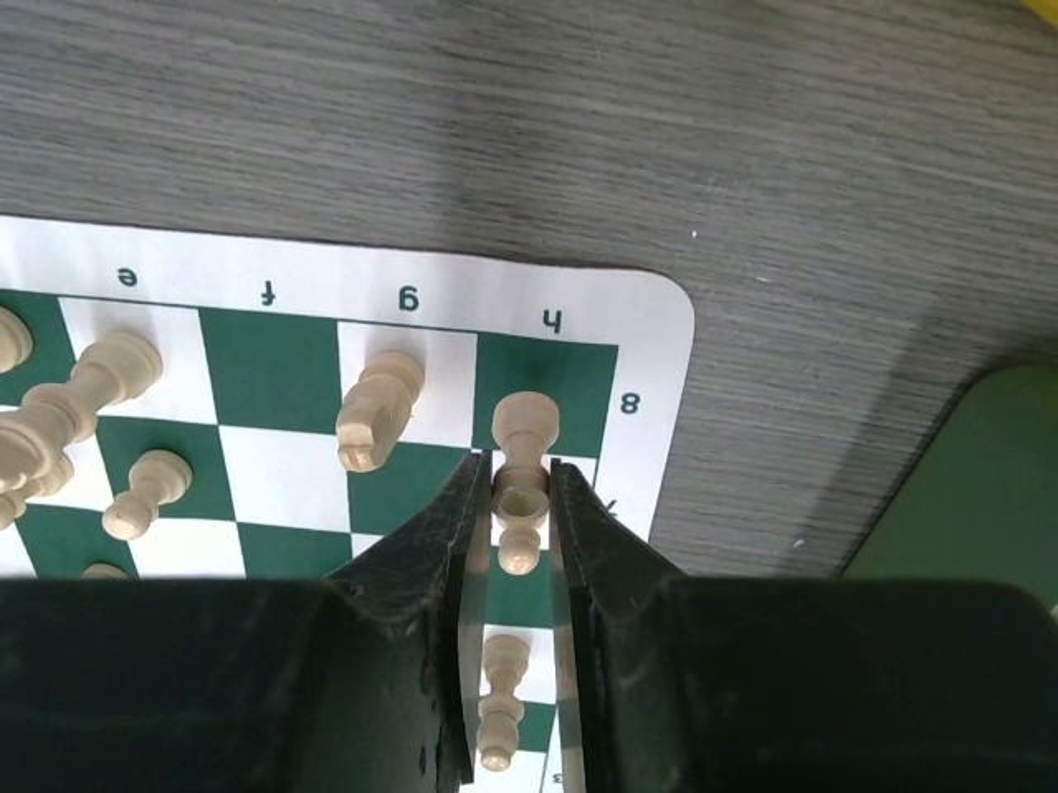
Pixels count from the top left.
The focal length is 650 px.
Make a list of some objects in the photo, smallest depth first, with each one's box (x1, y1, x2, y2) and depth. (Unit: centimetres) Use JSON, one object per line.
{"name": "dark green object", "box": [845, 367, 1058, 608], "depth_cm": 15.7}
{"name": "green white chessboard", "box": [0, 216, 693, 793], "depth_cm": 17.3}
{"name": "dark green object", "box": [473, 334, 617, 458], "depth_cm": 17.5}
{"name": "dark green object", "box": [0, 291, 74, 406], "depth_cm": 17.7}
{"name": "dark green object", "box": [198, 309, 342, 434], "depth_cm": 17.7}
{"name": "dark green object", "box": [96, 416, 235, 520], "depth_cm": 19.0}
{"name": "dark green object", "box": [347, 443, 466, 535], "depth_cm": 19.8}
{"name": "dark green object", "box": [238, 524, 352, 578], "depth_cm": 21.0}
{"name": "dark green object", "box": [18, 504, 136, 578], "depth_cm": 21.1}
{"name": "dark green object", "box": [517, 702, 555, 753], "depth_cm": 25.1}

